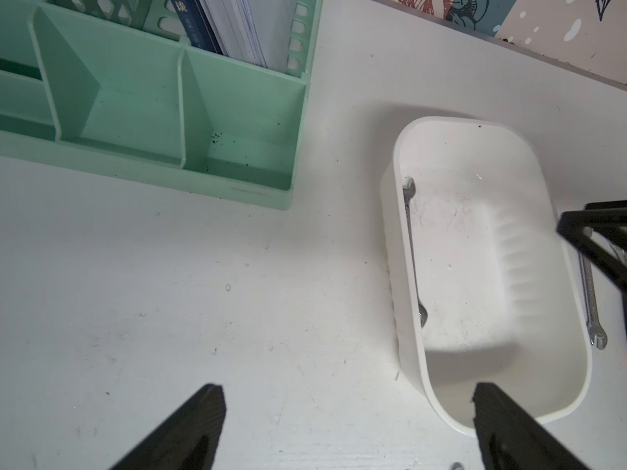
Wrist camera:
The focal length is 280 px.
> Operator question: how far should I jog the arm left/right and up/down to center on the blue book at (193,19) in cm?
left: 9.8 cm; up: 12.5 cm
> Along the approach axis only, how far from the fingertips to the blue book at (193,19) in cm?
14.8 cm
